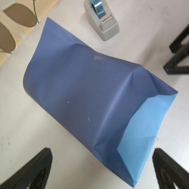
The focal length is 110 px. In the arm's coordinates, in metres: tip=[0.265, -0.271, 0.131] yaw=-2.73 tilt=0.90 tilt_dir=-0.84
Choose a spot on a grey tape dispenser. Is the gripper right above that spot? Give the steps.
Grey tape dispenser: pixel (101, 21)
Where the gripper would land: (125, 146)
Gap right in the picture ≈ -0.024 m
Gap up in the picture ≈ 0.263 m
Picture right, in the arm's axes = (cos(yaw), sin(yaw)) = (cos(-2.73), sin(-2.73)) = (-0.916, -0.400)
Picture up, in the arm's axes = (-sin(yaw), cos(yaw)) = (0.400, -0.916)
Move = gap right * picture right + gap up * picture up = -0.024 * (-0.916, -0.400) + 0.263 * (0.400, -0.916) = (0.127, -0.231) m
Goal = tip + move = (0.265, -0.271) + (0.127, -0.231) = (0.392, -0.502) m
Distance to move = sqrt(0.127^2 + (-0.231)^2) = 0.264 m
Lined up (within 0.02 m)? 0.264 >= 0.02, so no
